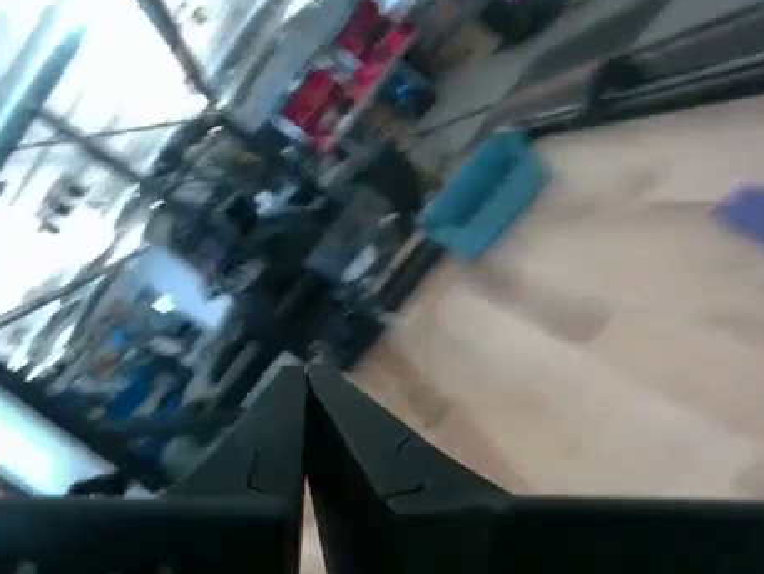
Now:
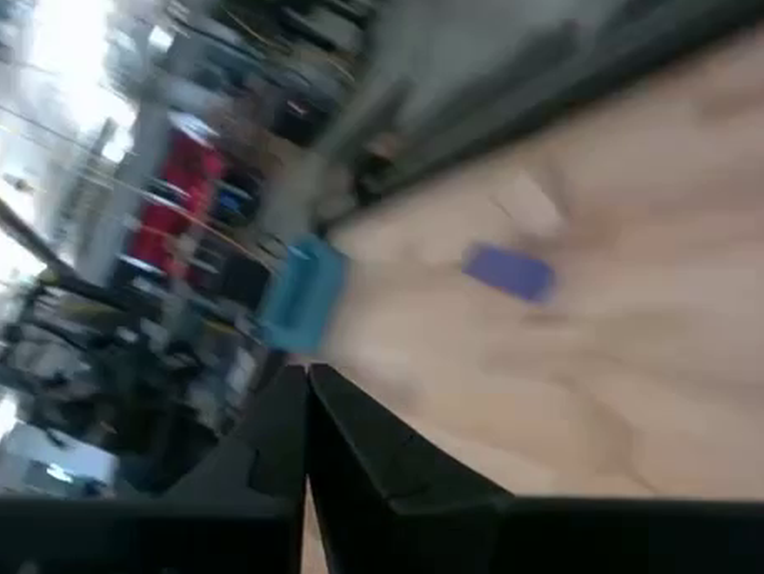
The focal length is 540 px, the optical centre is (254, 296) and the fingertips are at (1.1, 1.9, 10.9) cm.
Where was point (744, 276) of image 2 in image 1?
out of view
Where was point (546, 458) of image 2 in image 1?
[746, 425]
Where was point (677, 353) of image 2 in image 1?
out of view
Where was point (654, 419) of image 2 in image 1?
out of view
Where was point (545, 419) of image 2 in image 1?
[761, 386]
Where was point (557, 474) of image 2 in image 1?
[757, 448]
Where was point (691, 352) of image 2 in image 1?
out of view
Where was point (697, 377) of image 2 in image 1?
out of view
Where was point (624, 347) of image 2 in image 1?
out of view
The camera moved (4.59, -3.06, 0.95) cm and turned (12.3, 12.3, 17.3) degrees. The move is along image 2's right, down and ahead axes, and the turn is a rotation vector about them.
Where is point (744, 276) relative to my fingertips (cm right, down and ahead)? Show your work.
Same point in image 1: out of view, so can't triangulate
Depth: about 22.4 cm
Right of the camera: about 20.6 cm
Down from the camera: about -0.8 cm
Offset = (right, down, depth) - fingertips = (20.6, -0.8, 22.4) - (1.1, 1.9, 10.9) = (19.5, -2.7, 11.5) cm
Between the fingers? no
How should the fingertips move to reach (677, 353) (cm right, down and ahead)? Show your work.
Same point in image 1: out of view, so can't triangulate
Depth: about 23.8 cm
Right of the camera: about 18.9 cm
Down from the camera: about 2.6 cm
Offset = (right, down, depth) - fingertips = (18.9, 2.6, 23.8) - (1.1, 1.9, 10.9) = (17.8, 0.7, 12.9) cm
Between the fingers? no
